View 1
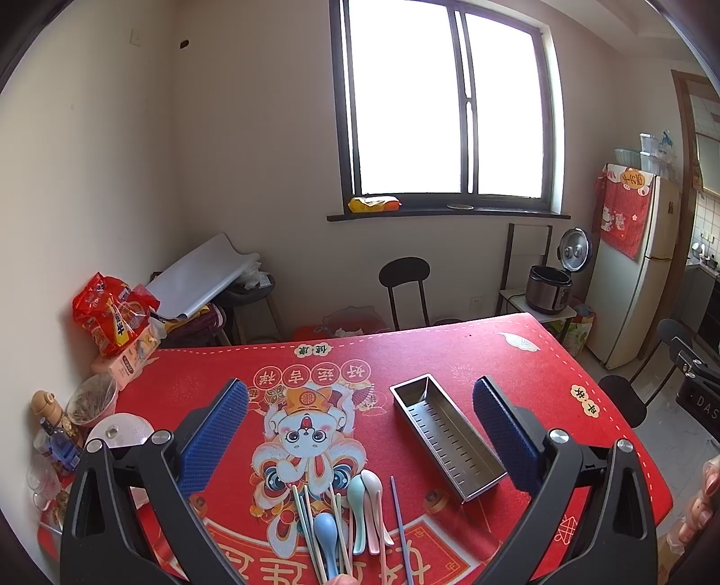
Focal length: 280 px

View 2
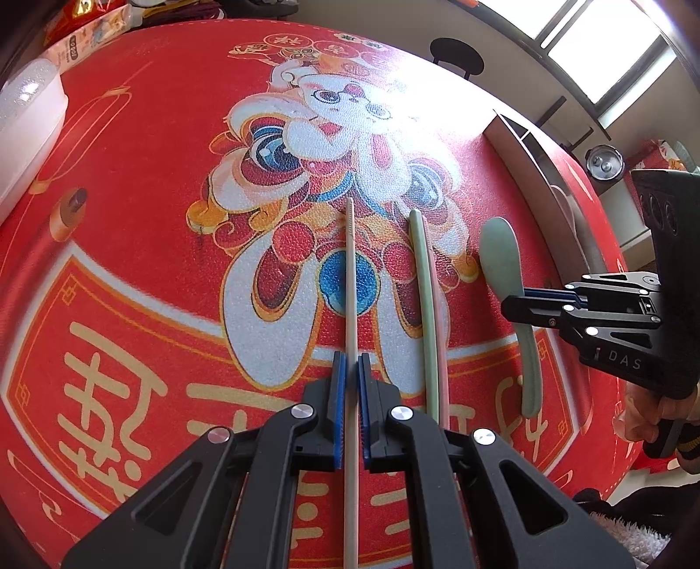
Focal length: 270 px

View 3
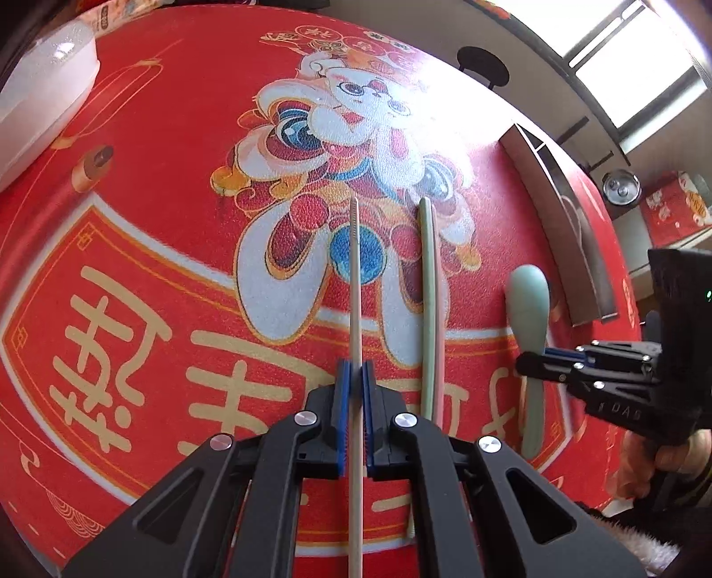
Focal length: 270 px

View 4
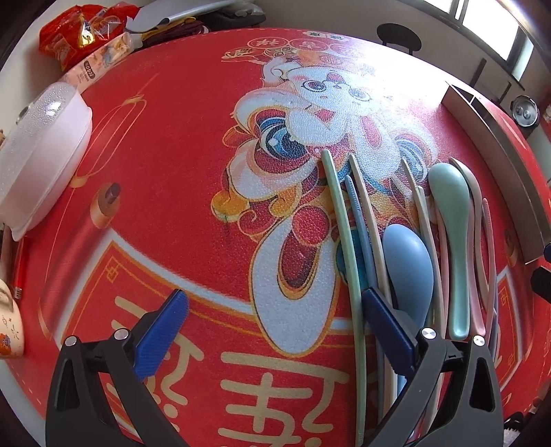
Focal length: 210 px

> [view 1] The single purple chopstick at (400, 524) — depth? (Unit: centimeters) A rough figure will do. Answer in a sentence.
The single purple chopstick at (400, 524) lies at roughly 32 cm from the camera.
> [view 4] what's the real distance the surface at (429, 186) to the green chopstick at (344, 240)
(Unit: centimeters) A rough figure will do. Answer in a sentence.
The green chopstick at (344, 240) lies at a distance from the surface at (429, 186) of about 10 cm.
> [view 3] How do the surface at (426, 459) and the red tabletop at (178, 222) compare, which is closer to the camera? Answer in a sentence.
Comparing the surface at (426, 459) with the red tabletop at (178, 222), the nearer to the camera is the surface at (426, 459).
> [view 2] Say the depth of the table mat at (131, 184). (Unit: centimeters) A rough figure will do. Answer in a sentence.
The range from the camera to the table mat at (131, 184) is 13 cm.
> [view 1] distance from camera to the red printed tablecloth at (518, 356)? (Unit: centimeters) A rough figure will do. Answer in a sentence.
Seen from the camera, the red printed tablecloth at (518, 356) lies at a depth of 64 cm.
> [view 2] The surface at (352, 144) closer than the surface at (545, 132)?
yes
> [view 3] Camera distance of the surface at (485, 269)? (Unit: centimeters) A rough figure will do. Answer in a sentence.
The distance between the lens and the surface at (485, 269) is 20 cm.
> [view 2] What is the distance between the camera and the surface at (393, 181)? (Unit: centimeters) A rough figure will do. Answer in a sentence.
In camera coordinates, the surface at (393, 181) has a depth of 19 cm.
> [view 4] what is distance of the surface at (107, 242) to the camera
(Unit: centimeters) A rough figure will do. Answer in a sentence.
From the lens, the surface at (107, 242) is about 13 cm away.
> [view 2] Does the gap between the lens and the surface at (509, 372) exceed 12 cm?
yes
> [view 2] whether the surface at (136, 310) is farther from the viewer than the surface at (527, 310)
no
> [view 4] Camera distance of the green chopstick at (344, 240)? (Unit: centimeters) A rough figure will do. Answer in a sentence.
The camera sees the green chopstick at (344, 240) at a depth of 13 cm.
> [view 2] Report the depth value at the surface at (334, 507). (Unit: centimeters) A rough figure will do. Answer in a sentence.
Along the camera's viewing axis, the surface at (334, 507) is 10 cm out.
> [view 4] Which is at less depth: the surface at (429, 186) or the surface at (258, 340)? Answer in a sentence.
Between the surface at (429, 186) and the surface at (258, 340), the lens is nearest to the surface at (258, 340).
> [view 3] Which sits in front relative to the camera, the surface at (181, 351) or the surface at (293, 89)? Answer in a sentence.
The surface at (181, 351) and the surface at (293, 89) differ in depth, and the closer of them is the surface at (181, 351).
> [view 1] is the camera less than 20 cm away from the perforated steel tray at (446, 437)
no
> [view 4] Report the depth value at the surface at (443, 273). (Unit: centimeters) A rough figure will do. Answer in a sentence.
Looking through the camera, the surface at (443, 273) is about 11 cm away.
